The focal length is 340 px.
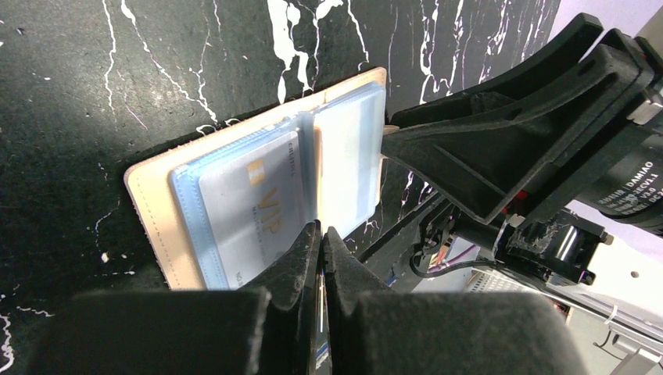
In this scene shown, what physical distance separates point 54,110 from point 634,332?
842 mm

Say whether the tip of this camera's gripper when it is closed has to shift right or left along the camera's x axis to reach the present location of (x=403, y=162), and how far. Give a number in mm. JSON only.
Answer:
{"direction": "right", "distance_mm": 52}

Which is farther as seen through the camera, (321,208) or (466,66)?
(466,66)

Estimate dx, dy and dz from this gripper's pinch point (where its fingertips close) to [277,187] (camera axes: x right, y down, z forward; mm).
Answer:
(-21, -20, 16)

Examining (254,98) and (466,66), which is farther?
(466,66)

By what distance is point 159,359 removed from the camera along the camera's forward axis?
29 millimetres

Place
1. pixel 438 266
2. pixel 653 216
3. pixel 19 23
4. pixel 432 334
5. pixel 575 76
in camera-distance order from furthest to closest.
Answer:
pixel 438 266 > pixel 653 216 > pixel 575 76 > pixel 19 23 > pixel 432 334

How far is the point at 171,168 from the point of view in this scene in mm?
124

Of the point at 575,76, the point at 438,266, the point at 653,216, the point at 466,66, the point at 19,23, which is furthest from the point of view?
the point at 438,266

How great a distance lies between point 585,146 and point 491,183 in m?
0.046

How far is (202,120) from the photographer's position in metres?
0.132

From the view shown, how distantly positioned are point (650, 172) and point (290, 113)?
173 millimetres

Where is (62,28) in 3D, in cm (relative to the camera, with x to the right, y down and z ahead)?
(-7.2, -4.4, 9.1)

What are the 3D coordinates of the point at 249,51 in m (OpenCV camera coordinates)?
(-0.031, -0.057, 0.137)

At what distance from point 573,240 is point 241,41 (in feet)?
1.239

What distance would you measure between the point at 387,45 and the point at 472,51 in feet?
0.484

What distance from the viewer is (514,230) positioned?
38.0 cm

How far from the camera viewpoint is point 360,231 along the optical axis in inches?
10.62

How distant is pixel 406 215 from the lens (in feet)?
1.090

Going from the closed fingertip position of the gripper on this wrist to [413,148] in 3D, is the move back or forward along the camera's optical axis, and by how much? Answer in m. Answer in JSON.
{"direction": "forward", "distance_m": 0.055}

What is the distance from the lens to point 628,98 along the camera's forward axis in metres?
0.134

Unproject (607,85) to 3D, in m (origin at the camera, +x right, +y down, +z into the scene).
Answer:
(0.114, -0.043, 0.135)

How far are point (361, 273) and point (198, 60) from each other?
0.095 metres

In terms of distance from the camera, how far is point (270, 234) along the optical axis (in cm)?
17.4

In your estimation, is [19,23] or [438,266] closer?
[19,23]

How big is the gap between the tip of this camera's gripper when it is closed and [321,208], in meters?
0.047

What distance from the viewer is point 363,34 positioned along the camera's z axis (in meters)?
0.186
